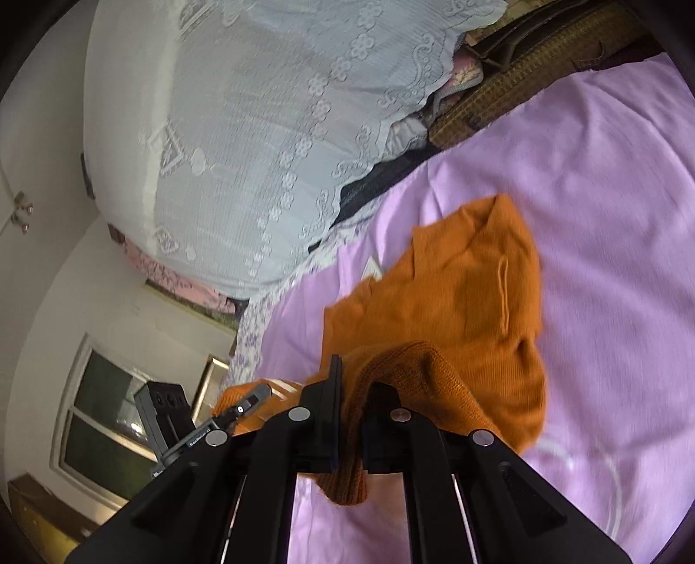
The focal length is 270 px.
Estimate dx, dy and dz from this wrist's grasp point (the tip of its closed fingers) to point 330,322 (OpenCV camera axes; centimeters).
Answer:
(-2.9, 0.3, 27.0)

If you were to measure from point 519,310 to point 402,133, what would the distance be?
16.63 inches

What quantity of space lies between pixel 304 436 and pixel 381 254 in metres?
0.32

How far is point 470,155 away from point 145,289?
80.27 inches

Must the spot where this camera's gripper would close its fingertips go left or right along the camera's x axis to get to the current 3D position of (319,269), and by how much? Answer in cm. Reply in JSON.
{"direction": "left", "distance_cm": 6.5}

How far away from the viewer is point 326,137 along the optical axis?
0.49 metres

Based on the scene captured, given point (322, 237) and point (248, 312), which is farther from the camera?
point (248, 312)

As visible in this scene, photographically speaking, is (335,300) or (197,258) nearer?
(335,300)

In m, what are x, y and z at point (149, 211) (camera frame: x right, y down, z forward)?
(-0.741, -0.311, 0.754)

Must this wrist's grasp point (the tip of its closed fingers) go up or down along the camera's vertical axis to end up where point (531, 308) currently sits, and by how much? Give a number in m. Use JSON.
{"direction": "up", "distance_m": 0.028}

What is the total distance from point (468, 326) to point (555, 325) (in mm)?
72

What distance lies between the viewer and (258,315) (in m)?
1.05

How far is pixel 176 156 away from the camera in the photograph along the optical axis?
569 mm

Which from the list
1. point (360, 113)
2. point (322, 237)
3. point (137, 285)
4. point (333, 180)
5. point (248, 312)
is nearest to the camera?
point (360, 113)

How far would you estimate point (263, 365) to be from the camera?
2.151ft

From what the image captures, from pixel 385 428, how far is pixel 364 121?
20.15 inches

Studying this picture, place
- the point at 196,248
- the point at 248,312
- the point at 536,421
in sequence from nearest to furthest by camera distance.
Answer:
the point at 536,421 < the point at 196,248 < the point at 248,312

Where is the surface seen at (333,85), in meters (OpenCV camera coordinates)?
(-0.028, -0.376, 0.371)

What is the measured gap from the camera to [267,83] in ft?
1.27

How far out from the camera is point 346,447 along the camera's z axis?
0.08 metres

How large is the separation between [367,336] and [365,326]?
0.049 ft

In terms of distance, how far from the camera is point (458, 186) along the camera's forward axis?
249 millimetres

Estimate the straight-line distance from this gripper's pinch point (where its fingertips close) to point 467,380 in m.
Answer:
0.10

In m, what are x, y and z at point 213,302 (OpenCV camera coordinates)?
(-0.874, 0.046, 1.567)

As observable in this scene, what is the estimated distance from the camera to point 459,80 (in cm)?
30.6

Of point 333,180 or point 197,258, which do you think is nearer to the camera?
point 333,180

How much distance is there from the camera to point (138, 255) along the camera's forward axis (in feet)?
4.39
